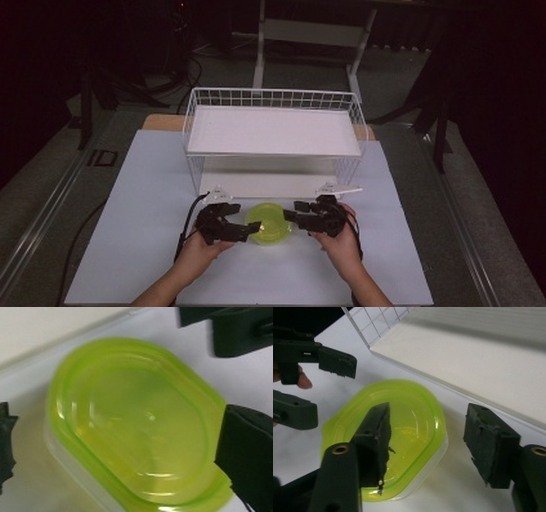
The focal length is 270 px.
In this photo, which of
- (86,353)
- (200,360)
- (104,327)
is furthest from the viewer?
(200,360)

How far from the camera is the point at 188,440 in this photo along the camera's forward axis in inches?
5.82

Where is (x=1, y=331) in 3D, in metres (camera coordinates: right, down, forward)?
(-0.097, -0.057, 0.185)

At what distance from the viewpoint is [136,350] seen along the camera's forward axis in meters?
0.159

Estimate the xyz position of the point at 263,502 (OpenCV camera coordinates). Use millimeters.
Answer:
(36, 27, 86)

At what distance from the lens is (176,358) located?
0.168 meters

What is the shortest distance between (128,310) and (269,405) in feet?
0.586

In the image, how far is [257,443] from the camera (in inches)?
3.49

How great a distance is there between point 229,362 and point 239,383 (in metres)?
0.032

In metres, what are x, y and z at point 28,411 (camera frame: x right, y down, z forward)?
(-0.072, 0.001, 0.174)

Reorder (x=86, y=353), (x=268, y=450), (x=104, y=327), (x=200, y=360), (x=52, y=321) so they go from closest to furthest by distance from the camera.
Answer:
1. (x=268, y=450)
2. (x=86, y=353)
3. (x=52, y=321)
4. (x=104, y=327)
5. (x=200, y=360)

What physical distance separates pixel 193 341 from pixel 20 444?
0.234 metres

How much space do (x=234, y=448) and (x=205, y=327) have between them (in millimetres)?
285

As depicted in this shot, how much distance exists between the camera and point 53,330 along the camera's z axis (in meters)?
0.210

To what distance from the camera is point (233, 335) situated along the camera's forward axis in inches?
5.68

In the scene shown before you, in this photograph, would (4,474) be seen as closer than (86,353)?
Yes

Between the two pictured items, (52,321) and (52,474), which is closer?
(52,474)

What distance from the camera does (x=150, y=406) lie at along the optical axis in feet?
0.502

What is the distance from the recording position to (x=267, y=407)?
1.015 feet

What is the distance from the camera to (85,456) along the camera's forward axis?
115 millimetres

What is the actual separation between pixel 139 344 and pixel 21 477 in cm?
10.2

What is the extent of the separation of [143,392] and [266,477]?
0.083 meters

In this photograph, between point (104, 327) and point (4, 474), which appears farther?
point (104, 327)
